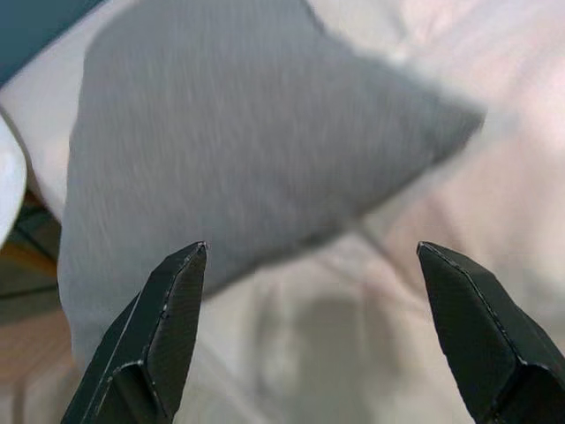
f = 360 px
[INFO] camera-to-pillow at (238, 150) distance: 206 mm.
[INFO] more distant of the spot at pixel (104, 196) / the spot at pixel (221, 22): The spot at pixel (221, 22).
[INFO] the spot at pixel (149, 238) camera range: 216 mm.
[INFO] nearest pick (the spot at pixel (184, 108), the spot at pixel (347, 85)): The spot at pixel (347, 85).
